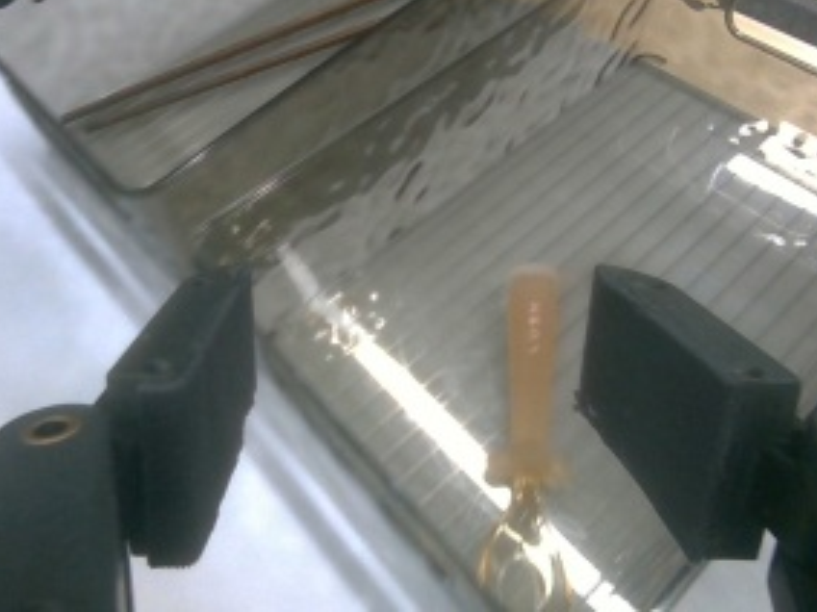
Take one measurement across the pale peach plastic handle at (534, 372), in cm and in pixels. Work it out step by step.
Physical size ≈ 7.9 cm
Edge pixels: (534, 267), (534, 477)
Apparent size = 477 - 267 = 210 px
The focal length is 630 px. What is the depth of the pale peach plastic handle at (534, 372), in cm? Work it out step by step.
Depth = focal length · physical size / apparent size = 630 · 7.9 / 210 = 23.7 cm
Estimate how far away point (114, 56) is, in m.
0.34
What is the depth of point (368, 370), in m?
0.24
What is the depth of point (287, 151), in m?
0.24
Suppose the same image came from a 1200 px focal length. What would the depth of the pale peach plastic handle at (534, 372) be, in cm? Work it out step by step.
Depth = focal length · physical size / apparent size = 1200 · 7.9 / 210 = 45.1 cm
